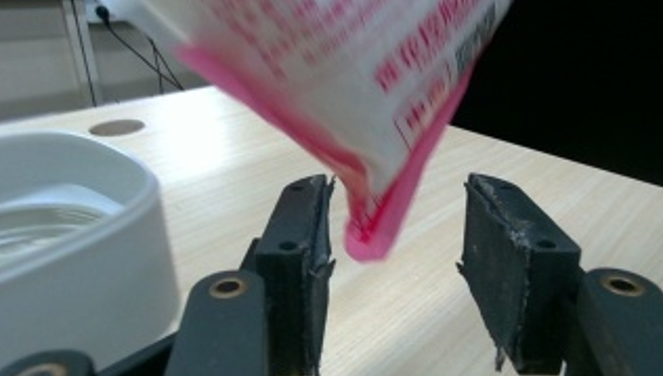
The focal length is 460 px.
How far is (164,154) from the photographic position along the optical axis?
396mm

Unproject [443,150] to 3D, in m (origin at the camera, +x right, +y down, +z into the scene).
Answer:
(0.102, -0.034, 0.407)

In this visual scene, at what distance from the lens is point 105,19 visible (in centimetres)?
147.1

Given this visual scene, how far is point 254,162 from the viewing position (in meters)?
0.38

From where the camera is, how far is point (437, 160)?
0.39 meters

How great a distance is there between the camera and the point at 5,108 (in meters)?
1.41

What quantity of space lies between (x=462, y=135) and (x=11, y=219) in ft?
1.27

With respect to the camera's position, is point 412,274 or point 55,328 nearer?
point 55,328

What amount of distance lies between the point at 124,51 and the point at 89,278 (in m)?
1.65

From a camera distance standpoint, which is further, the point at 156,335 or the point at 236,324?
the point at 156,335

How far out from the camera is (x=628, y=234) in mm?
281

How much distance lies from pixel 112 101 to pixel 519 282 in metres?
1.72

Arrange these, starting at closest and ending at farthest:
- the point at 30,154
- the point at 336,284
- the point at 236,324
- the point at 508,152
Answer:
the point at 236,324
the point at 30,154
the point at 336,284
the point at 508,152

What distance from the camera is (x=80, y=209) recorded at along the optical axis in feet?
0.45

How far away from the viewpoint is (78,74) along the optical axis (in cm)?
148.9

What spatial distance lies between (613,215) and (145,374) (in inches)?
12.79

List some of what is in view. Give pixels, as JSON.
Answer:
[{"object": "container", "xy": [24, 242]}]

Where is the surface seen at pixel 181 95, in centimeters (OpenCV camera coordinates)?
(-18.0, -11.2, 56.1)
